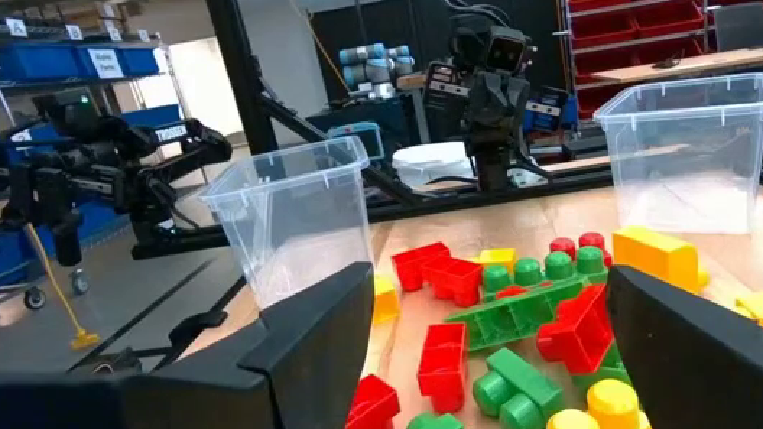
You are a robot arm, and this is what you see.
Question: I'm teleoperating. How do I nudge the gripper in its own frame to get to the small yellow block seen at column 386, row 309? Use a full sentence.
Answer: The hand-frame displacement from the fingertips to the small yellow block seen at column 386, row 309 is 77 mm to the left, 217 mm down and 310 mm forward.

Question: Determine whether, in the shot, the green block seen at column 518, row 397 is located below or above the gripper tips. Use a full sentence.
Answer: In the shot, the green block seen at column 518, row 397 is below the gripper tips.

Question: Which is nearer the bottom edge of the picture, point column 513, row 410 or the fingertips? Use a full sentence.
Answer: Point column 513, row 410 is nearer the bottom of the picture than the fingertips.

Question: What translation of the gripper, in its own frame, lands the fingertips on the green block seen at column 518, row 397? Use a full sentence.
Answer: In the end effector's own frame, reaching the green block seen at column 518, row 397 takes a move of 32 mm to the right, 171 mm down and 142 mm forward.

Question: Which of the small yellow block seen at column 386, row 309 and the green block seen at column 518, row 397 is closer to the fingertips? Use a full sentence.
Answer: Of the green block seen at column 518, row 397 and the small yellow block seen at column 386, row 309, the manipulator's fingertips sit nearer to the green block.

